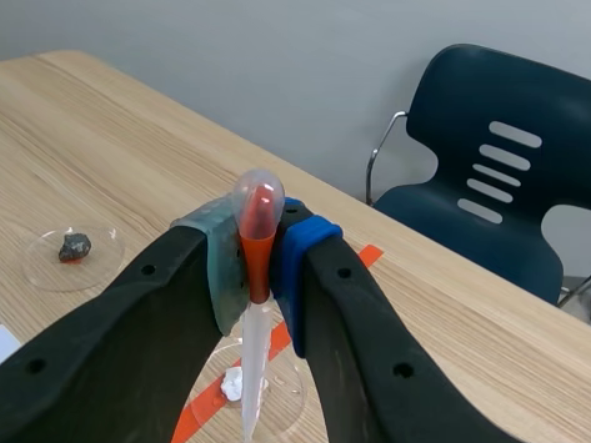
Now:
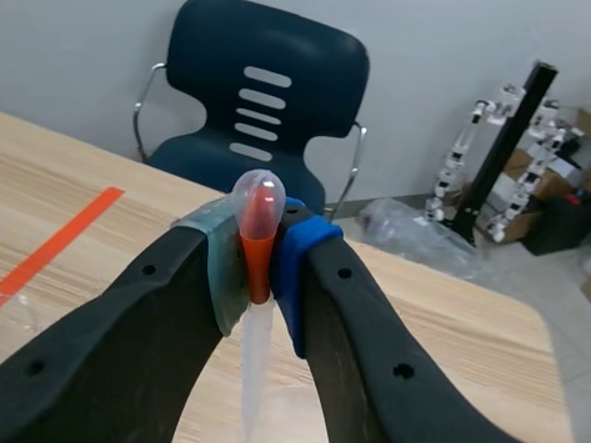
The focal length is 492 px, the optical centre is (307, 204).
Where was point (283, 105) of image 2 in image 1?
[526, 166]
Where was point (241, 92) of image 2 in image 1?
[482, 148]
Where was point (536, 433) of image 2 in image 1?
out of view
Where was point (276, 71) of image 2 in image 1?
[526, 129]
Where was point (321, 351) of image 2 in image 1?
on the gripper
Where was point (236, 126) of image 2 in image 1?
[469, 182]
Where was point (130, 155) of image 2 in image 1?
[352, 196]
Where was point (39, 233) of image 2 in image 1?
hidden
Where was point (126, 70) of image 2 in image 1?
[365, 115]
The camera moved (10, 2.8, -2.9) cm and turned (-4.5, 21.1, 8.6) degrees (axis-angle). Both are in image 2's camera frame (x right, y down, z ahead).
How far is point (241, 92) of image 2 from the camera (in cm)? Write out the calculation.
Same point in image 1: (482, 148)
Lens distortion: small
Without the rotation = (482, 148) rotated by (4.5, -21.1, -8.6) degrees = (283, 101)
Parallax in x = 283 - 241 = 42 px
Pixels from centre = 283 - 307 = -24 px
Depth = (focal length * move right - pixels from centre * move ahead) / parallax = (492 * 10 - (-24) * (-2.9)) / 42 = (4920 - 69.6) / 42 = 4850.4 / 42 = 115.5 cm
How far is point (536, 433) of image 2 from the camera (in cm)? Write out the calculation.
Same point in image 1: out of view, so can't triangulate
Depth ~ 44.7 cm
